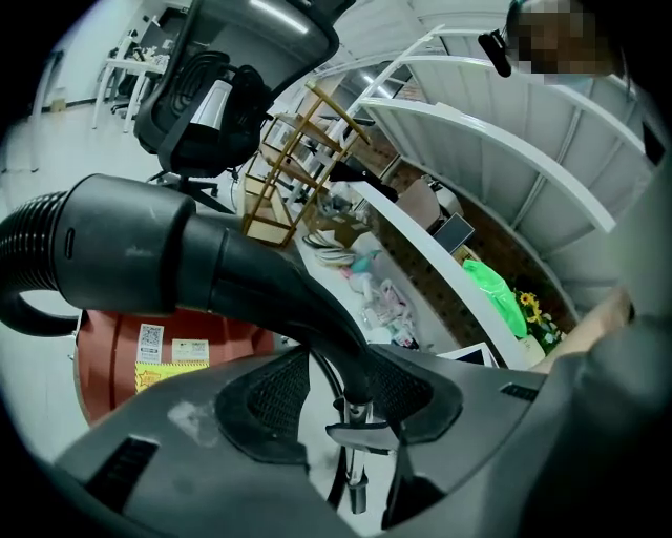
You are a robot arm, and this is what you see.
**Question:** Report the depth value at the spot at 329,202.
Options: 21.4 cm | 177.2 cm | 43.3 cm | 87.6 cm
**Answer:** 87.6 cm

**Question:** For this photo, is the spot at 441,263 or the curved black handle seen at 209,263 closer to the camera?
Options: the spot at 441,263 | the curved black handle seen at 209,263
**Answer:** the curved black handle seen at 209,263

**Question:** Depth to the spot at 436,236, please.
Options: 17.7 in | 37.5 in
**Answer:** 17.7 in

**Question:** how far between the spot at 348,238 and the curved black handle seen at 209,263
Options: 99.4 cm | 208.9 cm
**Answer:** 99.4 cm

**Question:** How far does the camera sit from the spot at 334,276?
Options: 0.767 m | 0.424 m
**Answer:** 0.767 m

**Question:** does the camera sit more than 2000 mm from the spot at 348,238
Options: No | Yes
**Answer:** No

